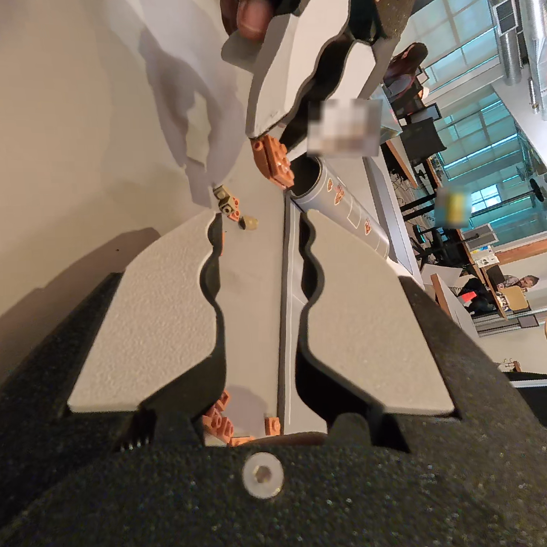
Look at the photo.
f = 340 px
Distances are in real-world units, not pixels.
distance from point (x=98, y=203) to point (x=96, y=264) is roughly 0.03 meters
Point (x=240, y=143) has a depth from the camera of 0.26 meters.
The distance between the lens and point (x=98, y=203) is 0.14 meters.
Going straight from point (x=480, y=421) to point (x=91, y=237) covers 0.13 meters.
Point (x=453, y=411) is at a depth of 0.07 meters.
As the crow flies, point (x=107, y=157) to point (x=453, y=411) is 0.16 meters.
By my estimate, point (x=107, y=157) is 0.15 meters from the camera.
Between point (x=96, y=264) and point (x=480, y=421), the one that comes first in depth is point (x=480, y=421).
